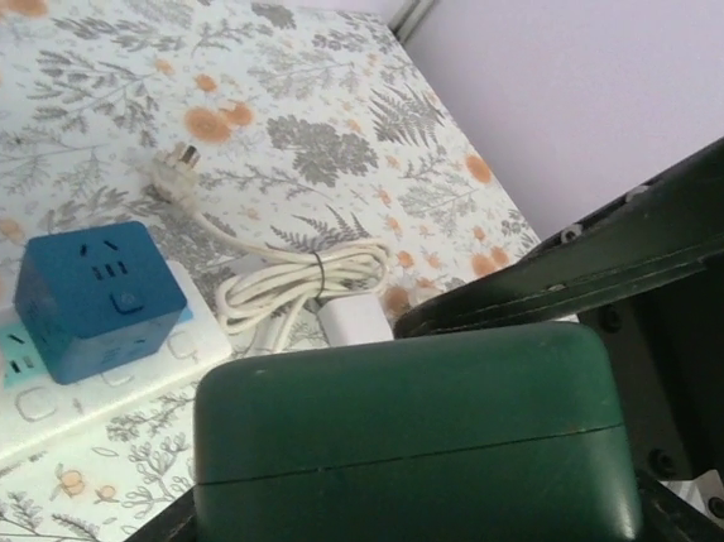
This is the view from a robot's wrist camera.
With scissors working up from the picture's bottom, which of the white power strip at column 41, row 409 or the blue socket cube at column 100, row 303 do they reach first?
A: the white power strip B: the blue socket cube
A
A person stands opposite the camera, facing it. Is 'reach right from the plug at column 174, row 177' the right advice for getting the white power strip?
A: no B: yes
B
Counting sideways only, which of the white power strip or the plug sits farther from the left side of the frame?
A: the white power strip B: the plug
B
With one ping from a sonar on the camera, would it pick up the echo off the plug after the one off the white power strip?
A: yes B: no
A
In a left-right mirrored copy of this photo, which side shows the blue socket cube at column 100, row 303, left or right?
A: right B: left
A
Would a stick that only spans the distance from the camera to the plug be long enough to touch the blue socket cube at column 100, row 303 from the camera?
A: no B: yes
B
